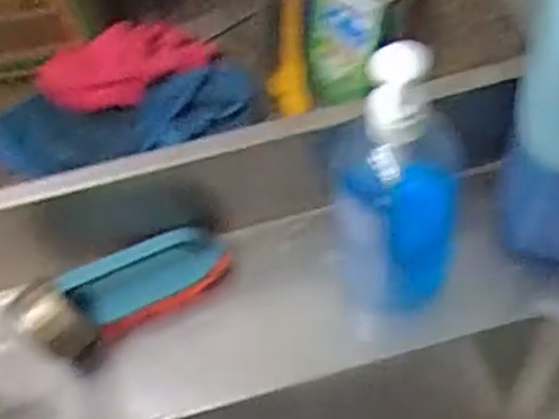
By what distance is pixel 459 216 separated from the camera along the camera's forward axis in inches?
25.94

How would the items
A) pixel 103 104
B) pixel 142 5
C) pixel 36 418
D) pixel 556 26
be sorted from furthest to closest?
pixel 142 5, pixel 103 104, pixel 36 418, pixel 556 26

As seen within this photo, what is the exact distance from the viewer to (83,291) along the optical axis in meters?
0.618

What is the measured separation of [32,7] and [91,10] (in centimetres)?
5.6

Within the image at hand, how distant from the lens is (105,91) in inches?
28.13

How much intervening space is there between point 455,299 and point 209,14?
423 mm

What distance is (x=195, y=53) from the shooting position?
30.88 inches

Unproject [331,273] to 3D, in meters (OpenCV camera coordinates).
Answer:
(0.047, 0.057, 0.677)

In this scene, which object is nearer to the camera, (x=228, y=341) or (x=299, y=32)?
(x=228, y=341)

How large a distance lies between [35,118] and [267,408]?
0.422 m

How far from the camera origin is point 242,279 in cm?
66.8

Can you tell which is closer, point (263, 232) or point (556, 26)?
point (556, 26)

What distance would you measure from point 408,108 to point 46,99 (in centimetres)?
39.7

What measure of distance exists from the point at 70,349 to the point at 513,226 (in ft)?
1.237

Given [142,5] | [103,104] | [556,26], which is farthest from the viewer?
[142,5]

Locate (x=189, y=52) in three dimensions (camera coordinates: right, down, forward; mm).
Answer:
(-92, -161, 783)

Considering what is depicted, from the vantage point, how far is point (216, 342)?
2.166ft

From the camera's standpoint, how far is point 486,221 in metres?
0.651

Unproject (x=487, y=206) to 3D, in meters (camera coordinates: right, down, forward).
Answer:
(0.179, -0.002, 0.647)

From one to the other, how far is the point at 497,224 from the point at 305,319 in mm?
187

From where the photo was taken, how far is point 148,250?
643 millimetres

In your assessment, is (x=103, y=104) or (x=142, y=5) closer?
(x=103, y=104)

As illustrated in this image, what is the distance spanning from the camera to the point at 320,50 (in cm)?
72.9
